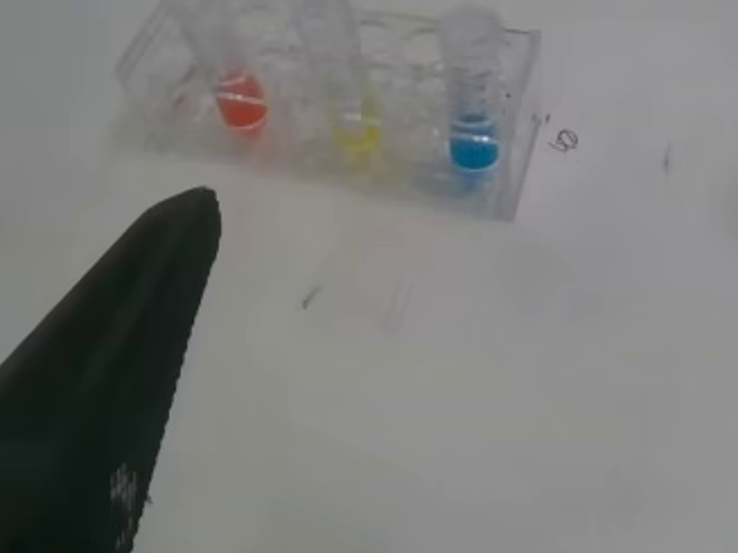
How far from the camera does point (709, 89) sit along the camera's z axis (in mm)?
453

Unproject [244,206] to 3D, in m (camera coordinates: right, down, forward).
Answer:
(-0.076, -0.044, 0.463)

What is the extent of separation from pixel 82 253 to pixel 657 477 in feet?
1.163

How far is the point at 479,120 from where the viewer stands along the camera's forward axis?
38.7 cm

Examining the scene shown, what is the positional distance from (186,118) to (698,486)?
0.388m

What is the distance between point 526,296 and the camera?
1.313ft

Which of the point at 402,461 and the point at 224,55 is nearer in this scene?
the point at 402,461

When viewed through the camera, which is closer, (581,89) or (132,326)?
(132,326)

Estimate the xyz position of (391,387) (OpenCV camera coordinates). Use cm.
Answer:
(1.3, 5.8, 38.7)

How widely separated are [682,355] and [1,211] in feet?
1.403

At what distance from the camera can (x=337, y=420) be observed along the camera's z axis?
383 mm

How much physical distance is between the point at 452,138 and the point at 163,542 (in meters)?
0.256

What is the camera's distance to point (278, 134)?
48.1cm

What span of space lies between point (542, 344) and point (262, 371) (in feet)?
0.496

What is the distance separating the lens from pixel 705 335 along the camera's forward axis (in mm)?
373

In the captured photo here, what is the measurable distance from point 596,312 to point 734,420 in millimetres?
87

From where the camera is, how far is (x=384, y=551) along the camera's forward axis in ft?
1.139

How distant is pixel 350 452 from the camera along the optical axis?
37.4 centimetres

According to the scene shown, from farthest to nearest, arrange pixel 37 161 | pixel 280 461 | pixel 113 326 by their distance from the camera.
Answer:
pixel 37 161, pixel 280 461, pixel 113 326

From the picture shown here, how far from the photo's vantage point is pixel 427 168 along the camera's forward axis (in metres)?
0.441

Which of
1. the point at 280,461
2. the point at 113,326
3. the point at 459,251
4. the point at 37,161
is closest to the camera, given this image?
the point at 113,326

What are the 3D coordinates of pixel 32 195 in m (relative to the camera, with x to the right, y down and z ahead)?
(-0.219, -0.054, 0.496)

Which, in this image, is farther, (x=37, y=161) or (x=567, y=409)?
(x=37, y=161)
